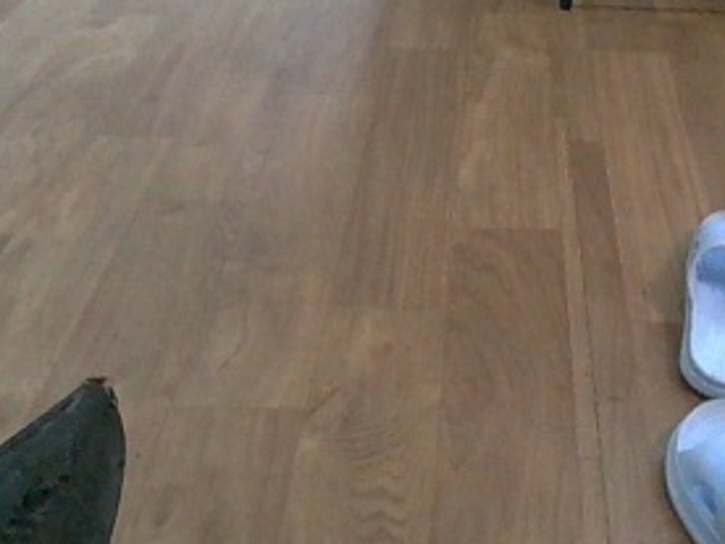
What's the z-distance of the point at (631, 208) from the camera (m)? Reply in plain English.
From where the picture was taken, the point at (631, 208) is about 1.028 metres away.
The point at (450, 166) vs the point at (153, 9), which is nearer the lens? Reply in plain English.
Depth-wise, of the point at (450, 166) and the point at (153, 9), the nearer is the point at (450, 166).
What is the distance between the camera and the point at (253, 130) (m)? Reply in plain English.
The point at (253, 130) sits 1.199 metres from the camera.
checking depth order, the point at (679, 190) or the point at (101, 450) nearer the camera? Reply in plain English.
In the comparison between the point at (679, 190) and the point at (101, 450), the closer to the camera is the point at (101, 450).
